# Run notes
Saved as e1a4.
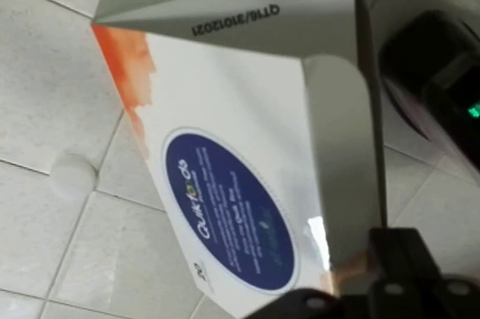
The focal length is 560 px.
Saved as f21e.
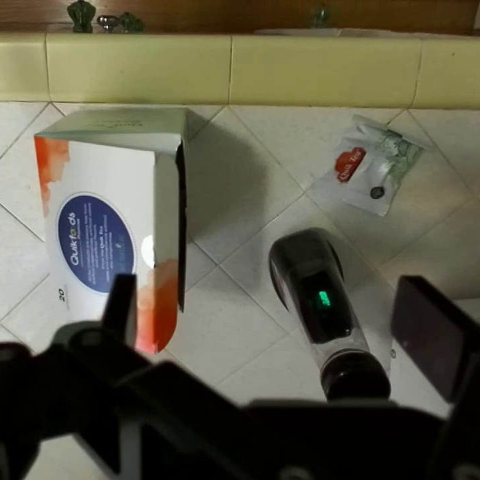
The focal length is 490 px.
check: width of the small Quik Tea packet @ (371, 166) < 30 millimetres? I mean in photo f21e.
No.

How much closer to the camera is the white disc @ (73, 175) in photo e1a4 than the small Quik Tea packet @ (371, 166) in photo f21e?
64 millimetres.

